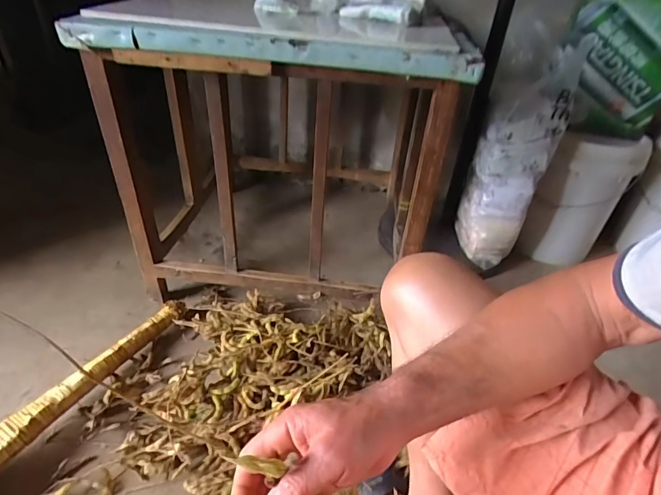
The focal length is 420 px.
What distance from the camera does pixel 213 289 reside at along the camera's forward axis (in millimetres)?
1059

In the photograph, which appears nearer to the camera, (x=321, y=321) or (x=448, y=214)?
(x=321, y=321)

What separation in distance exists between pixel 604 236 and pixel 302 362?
1.079m

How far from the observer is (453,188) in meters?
1.273

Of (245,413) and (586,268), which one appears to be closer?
(586,268)

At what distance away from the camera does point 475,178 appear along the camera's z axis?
1.193 metres

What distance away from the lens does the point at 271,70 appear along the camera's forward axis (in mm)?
670

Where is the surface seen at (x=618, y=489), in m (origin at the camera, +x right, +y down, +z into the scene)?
(0.253, 0.212, 0.366)

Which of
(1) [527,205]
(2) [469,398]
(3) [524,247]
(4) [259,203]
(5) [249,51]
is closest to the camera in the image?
(2) [469,398]

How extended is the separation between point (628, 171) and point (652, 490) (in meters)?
1.043

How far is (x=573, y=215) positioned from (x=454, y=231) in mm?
333

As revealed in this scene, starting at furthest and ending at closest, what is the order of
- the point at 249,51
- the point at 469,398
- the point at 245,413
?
the point at 245,413 → the point at 249,51 → the point at 469,398

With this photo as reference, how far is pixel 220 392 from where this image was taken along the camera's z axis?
0.785 metres

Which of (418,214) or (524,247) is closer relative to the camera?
(418,214)

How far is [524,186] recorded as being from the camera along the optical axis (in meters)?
1.098

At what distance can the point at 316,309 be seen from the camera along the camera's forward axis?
944mm

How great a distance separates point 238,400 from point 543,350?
0.591 meters

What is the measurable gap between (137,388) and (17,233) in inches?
29.54

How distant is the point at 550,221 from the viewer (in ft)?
4.009

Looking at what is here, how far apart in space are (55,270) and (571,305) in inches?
47.66

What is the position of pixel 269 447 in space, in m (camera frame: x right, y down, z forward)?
(-0.047, 0.153, 0.320)

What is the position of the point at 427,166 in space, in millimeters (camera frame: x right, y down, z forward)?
(176, -146, 757)

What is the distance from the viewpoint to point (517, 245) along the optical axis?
1250 millimetres
